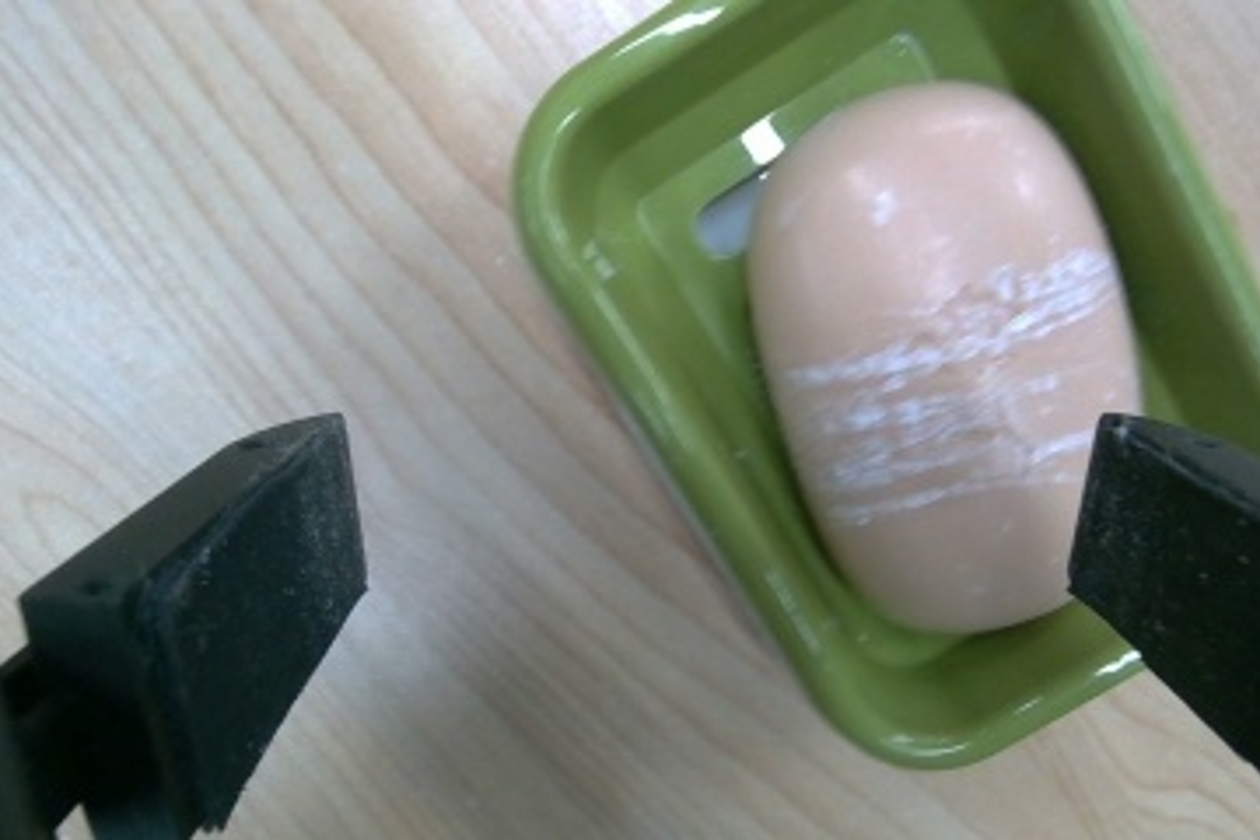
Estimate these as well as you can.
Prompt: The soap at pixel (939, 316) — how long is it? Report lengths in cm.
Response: 9.2 centimeters

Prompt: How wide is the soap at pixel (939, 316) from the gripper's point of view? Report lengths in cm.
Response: 5.9 centimeters

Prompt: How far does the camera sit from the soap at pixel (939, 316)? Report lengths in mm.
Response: 119 millimeters

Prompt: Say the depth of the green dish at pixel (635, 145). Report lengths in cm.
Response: 13.3 centimeters

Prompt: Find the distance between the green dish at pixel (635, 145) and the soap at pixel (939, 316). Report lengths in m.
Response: 0.060 meters

